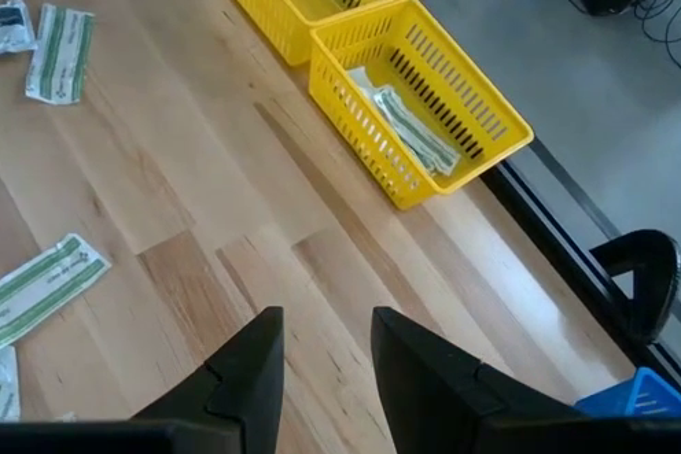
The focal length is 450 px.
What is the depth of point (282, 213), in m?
0.313
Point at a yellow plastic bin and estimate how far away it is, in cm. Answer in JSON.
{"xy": [387, 39], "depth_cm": 37.6}
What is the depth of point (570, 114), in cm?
180.9
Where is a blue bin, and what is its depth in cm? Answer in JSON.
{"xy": [644, 397], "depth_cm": 28.0}
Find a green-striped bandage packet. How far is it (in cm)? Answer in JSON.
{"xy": [55, 76], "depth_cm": 30.8}
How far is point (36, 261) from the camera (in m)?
0.255
